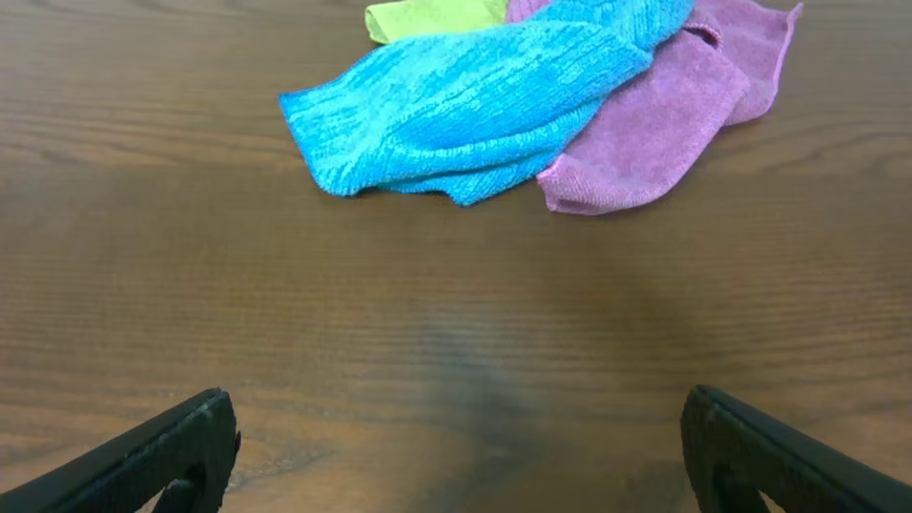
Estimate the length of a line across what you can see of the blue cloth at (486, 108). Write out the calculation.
True size: about 22.2 cm
Opposite edges: (304, 155), (645, 68)
Size in pixels = sqrt((645 - 304)^2 + (155 - 68)^2) = 352 px
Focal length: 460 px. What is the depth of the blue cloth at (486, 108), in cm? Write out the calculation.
Depth = focal length * true size / size in pixels = 460 * 22.2 / 352 = 29.0 cm
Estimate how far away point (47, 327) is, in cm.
23.4
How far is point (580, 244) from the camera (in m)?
0.27
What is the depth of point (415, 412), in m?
0.21
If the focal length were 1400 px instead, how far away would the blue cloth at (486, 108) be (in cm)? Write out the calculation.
Depth = focal length * true size / size in pixels = 1400 * 22.2 / 352 = 88.3 cm
